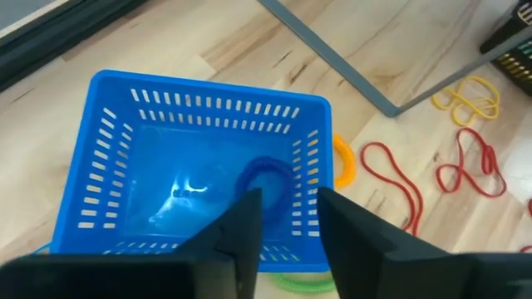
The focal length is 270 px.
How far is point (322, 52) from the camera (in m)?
0.268
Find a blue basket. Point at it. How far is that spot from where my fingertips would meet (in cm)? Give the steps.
Where the fingertips would meet: pixel (292, 199), depth ≈ 11.0 cm
Blue basket: pixel (109, 108), depth ≈ 17.0 cm
Ahead = object depth − fingertip depth = 17.0 − 11.0 = 6.0 cm
Right of the fingertips ≈ -11.1 cm
Down from the fingertips ≈ -4.7 cm
Straight-line distance = √(ahead² + right² + down²) = √(6.0² + (-11.1)² + (-4.7)²) = 13.5 cm
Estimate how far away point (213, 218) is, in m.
0.205
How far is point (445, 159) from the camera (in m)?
0.262
